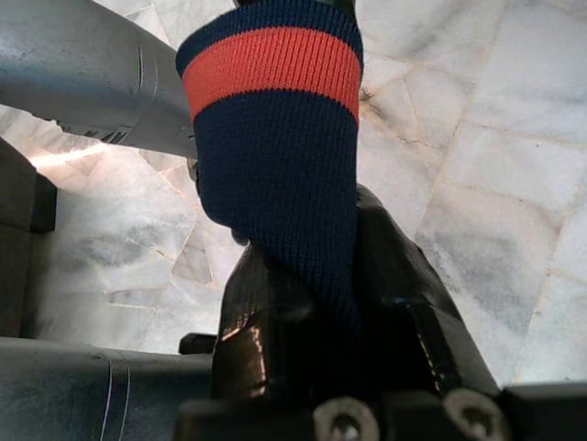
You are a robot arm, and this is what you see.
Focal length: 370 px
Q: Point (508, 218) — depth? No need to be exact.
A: about 30in
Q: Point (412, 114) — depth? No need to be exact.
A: about 34in
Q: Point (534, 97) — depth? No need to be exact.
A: about 33in
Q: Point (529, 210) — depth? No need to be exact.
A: about 30in
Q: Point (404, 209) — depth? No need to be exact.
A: about 32in
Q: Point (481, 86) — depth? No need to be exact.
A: about 34in
